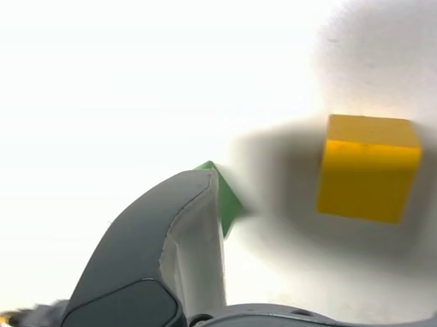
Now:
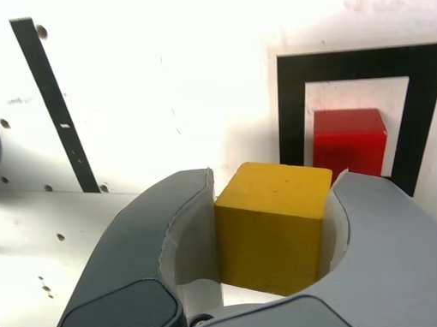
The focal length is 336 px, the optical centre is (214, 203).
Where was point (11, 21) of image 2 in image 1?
hidden
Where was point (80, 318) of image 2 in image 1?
on the gripper
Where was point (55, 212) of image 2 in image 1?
out of view
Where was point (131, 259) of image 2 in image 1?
on the gripper
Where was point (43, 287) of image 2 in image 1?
out of view
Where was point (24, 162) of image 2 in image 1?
out of view
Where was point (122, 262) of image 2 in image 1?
on the gripper
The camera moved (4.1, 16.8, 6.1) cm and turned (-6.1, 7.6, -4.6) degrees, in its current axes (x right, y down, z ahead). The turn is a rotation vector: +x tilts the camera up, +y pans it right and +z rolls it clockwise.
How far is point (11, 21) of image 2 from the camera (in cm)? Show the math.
Match in image 1: hidden, so can't triangulate
Depth ≈ 24.1 cm
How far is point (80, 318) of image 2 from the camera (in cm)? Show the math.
Match in image 1: it moves with the camera, so can't triangulate
Depth ≈ 6.9 cm
